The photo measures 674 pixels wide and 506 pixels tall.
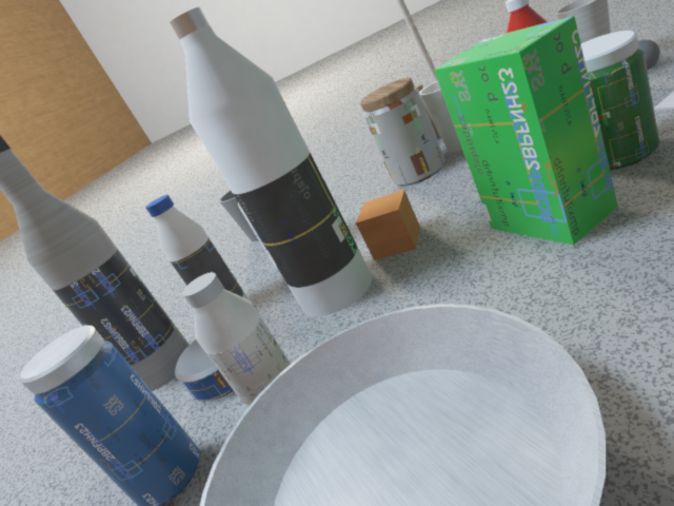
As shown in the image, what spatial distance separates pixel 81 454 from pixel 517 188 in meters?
0.51

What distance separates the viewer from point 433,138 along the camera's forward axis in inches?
27.55

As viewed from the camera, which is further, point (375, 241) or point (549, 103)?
point (375, 241)

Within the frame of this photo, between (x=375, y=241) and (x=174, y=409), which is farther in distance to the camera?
(x=375, y=241)

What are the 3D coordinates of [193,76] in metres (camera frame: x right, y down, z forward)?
(-0.126, -0.155, 0.427)

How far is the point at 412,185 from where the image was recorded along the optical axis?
0.72m

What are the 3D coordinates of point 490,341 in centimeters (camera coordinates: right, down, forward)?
(10.6, 6.1, 33.5)

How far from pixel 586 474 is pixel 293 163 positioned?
333 mm

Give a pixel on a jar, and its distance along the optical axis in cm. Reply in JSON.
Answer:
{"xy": [621, 97], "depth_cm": 46.1}

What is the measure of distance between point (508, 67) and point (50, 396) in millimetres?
408

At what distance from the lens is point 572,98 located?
0.39 meters

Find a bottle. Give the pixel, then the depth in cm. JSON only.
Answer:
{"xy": [270, 170], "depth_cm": 44.5}

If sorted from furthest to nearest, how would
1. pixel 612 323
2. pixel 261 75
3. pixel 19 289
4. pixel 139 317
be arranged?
pixel 19 289 > pixel 139 317 > pixel 261 75 > pixel 612 323

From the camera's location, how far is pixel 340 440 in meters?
0.35

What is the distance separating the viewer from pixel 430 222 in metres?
0.59

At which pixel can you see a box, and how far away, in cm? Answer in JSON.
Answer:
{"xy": [531, 132], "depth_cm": 39.2}

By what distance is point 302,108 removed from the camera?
6.368 ft

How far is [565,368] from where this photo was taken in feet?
0.89

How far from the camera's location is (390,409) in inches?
14.01

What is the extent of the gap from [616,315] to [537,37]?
21.4cm
